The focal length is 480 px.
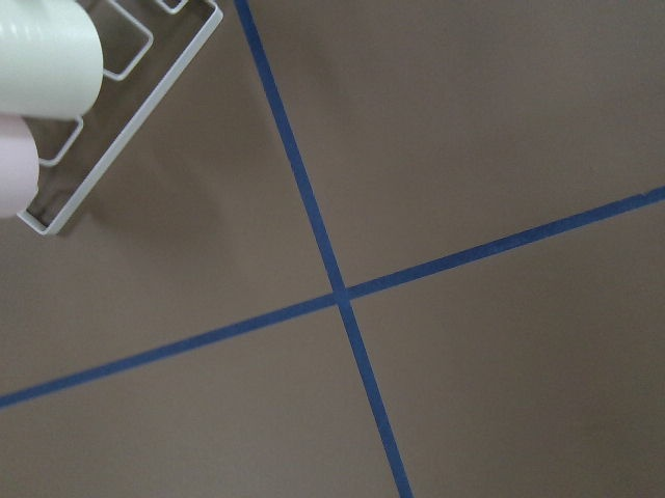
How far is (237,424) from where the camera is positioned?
377 millimetres

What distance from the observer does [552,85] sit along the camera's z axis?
0.348m

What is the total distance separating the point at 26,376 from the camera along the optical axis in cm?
38.8

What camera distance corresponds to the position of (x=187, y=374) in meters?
0.378

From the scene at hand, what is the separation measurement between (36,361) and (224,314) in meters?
0.160

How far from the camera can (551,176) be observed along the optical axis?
0.351 meters

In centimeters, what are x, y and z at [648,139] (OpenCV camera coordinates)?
(22.6, -8.1, 34.5)

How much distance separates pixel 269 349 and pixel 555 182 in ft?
0.807

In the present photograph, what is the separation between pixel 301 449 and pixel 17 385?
0.774 ft

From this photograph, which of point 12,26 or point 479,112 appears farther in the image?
point 479,112

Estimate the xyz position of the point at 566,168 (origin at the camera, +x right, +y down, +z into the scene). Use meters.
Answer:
(0.169, -0.060, 0.350)

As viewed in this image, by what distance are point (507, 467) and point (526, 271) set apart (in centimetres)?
14.9

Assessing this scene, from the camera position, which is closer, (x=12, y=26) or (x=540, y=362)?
(x=12, y=26)

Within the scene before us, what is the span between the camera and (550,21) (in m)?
0.346

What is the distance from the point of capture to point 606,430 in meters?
0.356

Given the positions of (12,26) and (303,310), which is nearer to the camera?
(12,26)

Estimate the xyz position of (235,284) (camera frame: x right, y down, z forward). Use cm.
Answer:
(-7.5, 2.5, 37.2)

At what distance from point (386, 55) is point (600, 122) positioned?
0.531 ft

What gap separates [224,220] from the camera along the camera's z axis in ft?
1.214

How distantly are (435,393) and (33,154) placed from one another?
0.314 m

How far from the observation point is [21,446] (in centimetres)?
39.1
